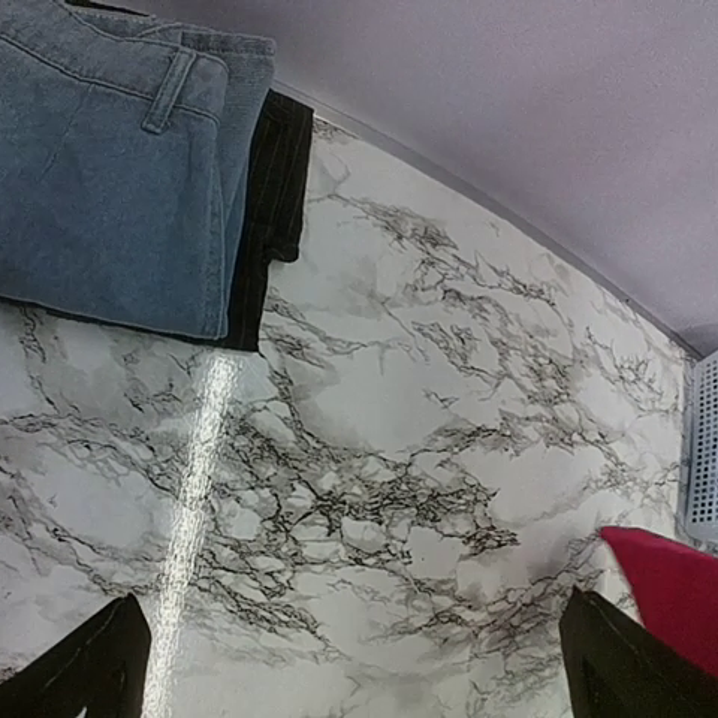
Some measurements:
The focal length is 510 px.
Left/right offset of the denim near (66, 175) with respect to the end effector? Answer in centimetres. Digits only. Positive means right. -15.9
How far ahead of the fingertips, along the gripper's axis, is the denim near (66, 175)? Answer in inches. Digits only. 7.7
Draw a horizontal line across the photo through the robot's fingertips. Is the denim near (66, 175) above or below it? above
